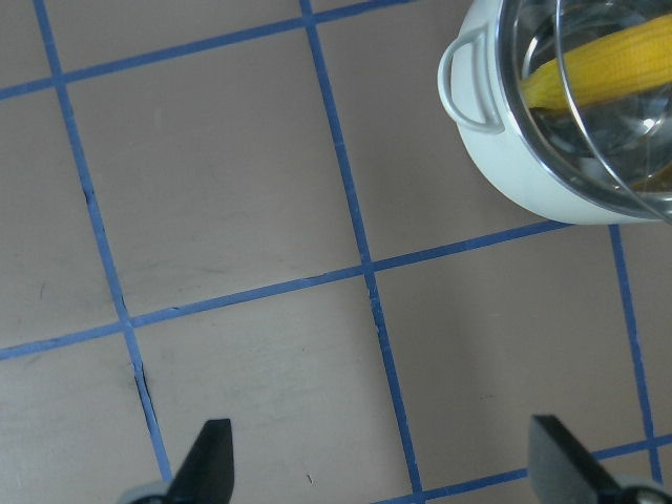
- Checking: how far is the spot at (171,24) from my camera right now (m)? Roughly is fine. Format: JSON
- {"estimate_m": 0.45}
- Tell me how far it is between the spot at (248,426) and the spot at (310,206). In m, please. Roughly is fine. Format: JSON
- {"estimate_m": 0.23}
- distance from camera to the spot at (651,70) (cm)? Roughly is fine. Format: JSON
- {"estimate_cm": 38}
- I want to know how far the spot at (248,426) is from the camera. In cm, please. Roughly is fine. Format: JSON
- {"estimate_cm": 48}
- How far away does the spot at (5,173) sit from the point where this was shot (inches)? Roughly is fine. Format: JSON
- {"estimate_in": 18}
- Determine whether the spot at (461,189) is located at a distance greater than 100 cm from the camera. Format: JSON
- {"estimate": false}
